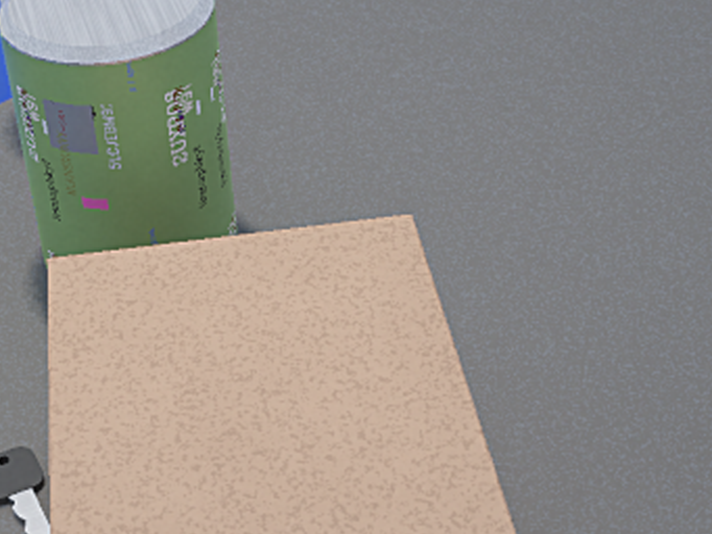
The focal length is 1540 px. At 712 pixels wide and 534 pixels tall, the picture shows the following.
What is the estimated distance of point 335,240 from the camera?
48.9 cm

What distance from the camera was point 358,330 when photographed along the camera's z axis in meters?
0.454

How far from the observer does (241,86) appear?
27.01 inches

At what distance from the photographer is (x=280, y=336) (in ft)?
1.487

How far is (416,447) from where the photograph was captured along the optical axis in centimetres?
41.6

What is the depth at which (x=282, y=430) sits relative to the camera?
0.422 metres

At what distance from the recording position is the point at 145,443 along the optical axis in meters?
0.420

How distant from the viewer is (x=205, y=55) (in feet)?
1.716

